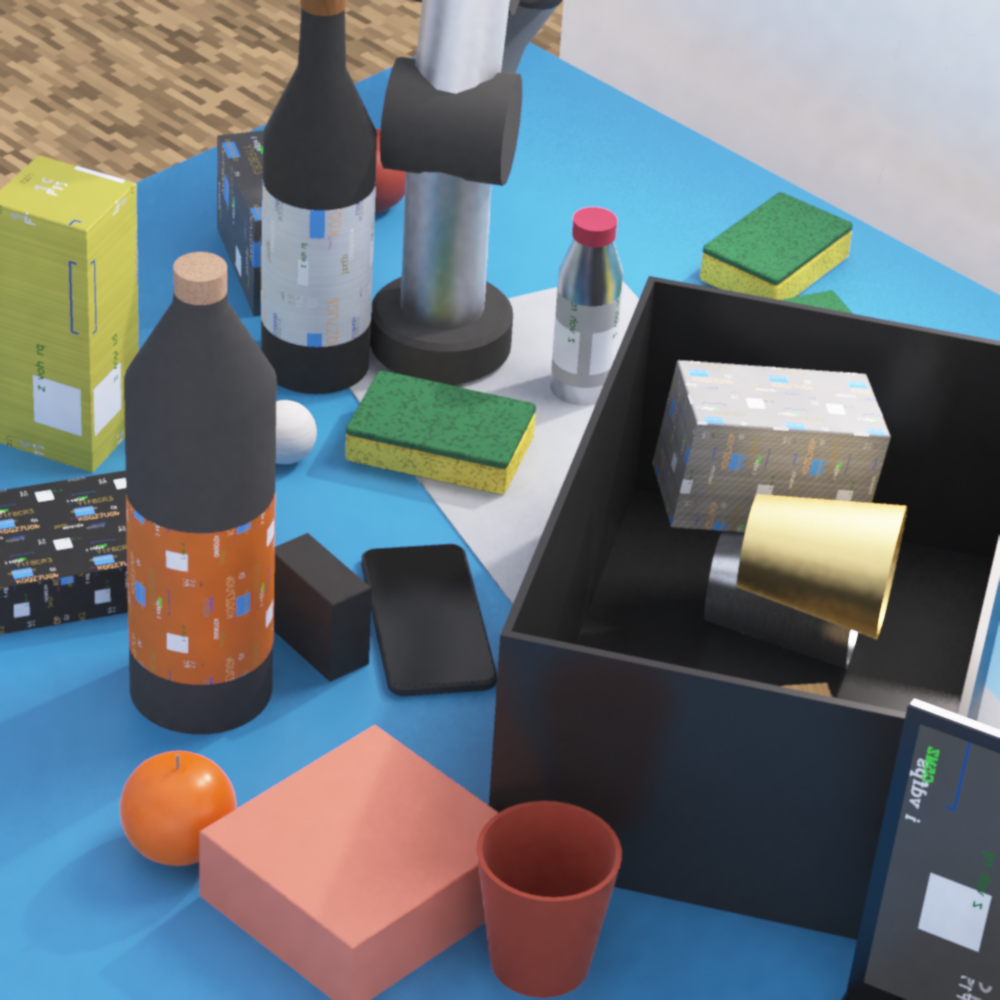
dist the box at 66,311 to the spot at 445,545 (m)? A rough figure will do. Answer in JSON. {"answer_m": 0.3}
Let me know the depth of the spot at 689,444. Answer in m. A rough figure will do. Answer in JSON. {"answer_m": 2.1}
Is the spot at 900,989 further back in the scene than the box at 66,311? Answer in JSON. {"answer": false}
How far would I have to move to get from the spot at 714,946 to the sponge at 776,249 in a straight line (m)? A rough figure will do. Answer in JSON. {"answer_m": 0.7}
